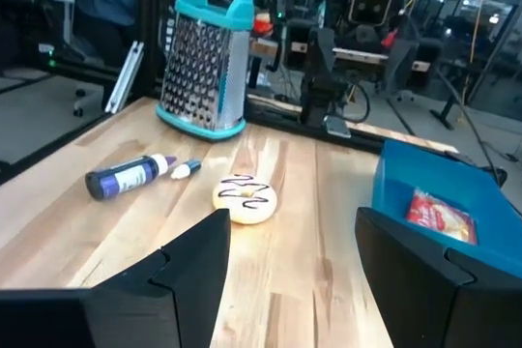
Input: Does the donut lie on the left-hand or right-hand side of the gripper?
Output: left
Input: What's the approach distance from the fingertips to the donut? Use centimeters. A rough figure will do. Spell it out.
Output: twenty-six centimetres
